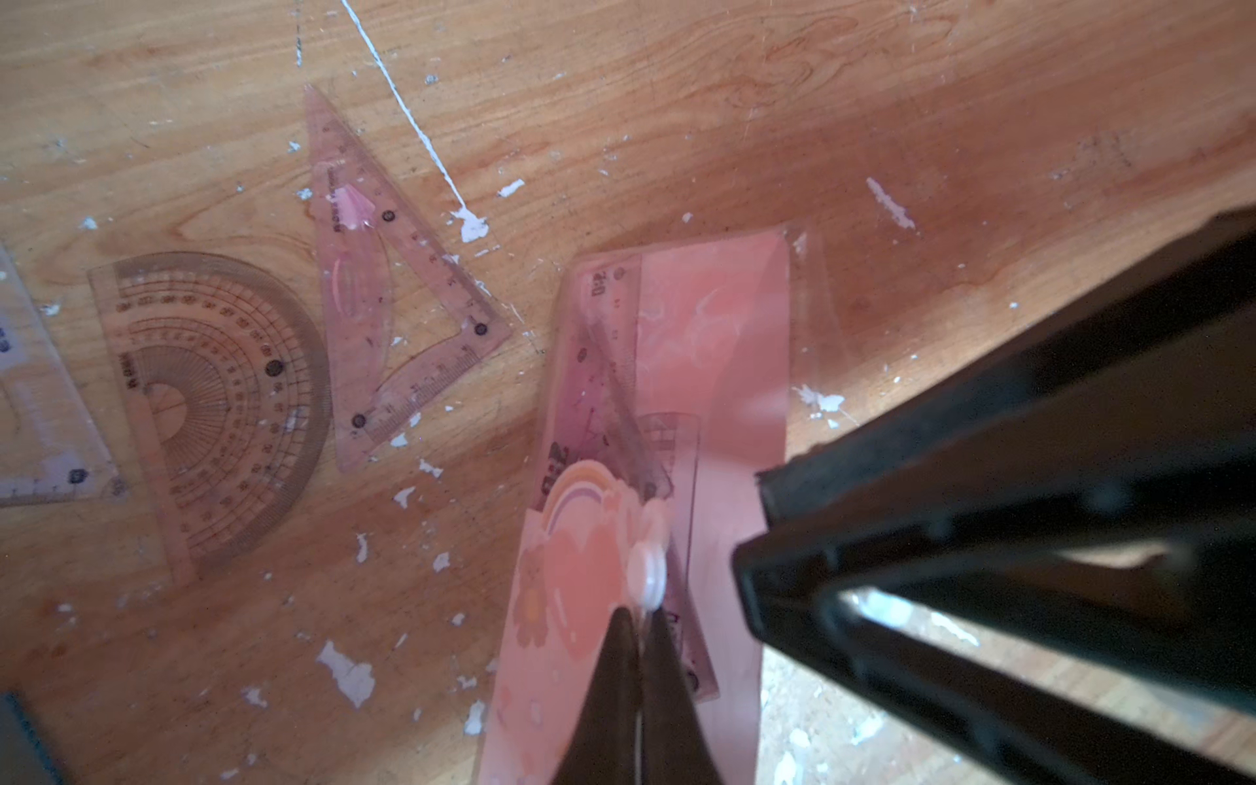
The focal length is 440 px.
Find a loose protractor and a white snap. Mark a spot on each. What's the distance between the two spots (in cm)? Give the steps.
Loose protractor: pixel (203, 408), depth ≈ 13.8 cm
White snap: pixel (649, 571), depth ≈ 9.8 cm
Difference across the image ≈ 14.3 cm
Depth difference = 13.8 − 9.8 = 4.0 cm
Total distance = √(difference across the image² + depth difference²) = √(14.3² + 4.0²) = 14.8 cm
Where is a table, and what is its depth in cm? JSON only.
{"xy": [883, 102], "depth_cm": 20.1}
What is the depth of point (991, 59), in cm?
21.6
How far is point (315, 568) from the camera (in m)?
0.134
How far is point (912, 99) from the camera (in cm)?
20.4
